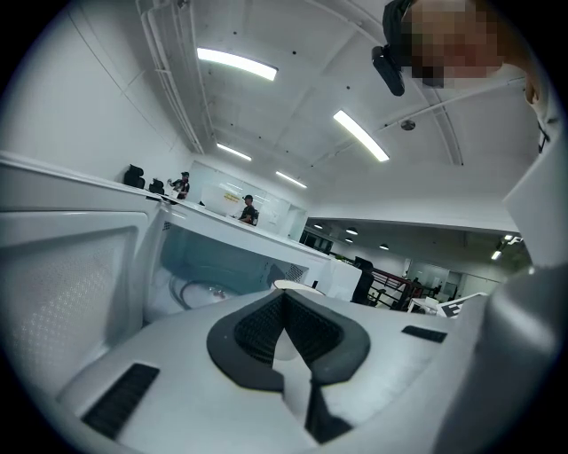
1. Estimate the distance from the camera to the point at <178, 306>. (in m) No need to be exact.
0.2 m from the camera.
2. Of the point at <322, 168> and the point at <365, 253>, which lies nearer to the camera?
Looks like the point at <322, 168>.
3. depth check: the point at <337, 230> vs the point at <220, 158>, which is farther
The point at <337, 230> is the more distant one.
4. ok so the point at <329, 274> and the point at <358, 216>, which one is further away from the camera in this shot
That's the point at <358, 216>.
5. Now find how far the point at <322, 168> is from the point at <337, 230>. (in m) No need to be exact.
It's about 3.1 m.
